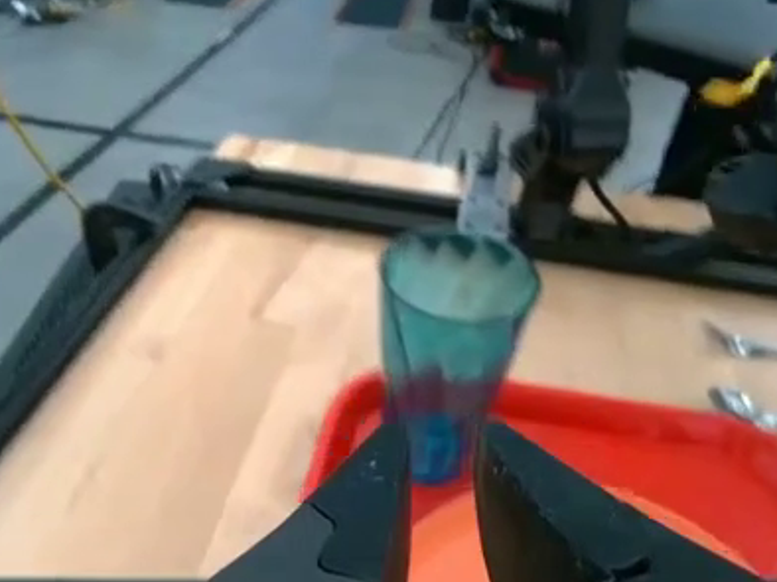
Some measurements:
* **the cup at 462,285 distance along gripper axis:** 0.293 m
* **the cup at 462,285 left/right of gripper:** right
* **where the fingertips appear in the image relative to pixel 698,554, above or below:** above
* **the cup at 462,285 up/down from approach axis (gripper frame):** down 0.047 m
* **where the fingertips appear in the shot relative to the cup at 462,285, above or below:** below
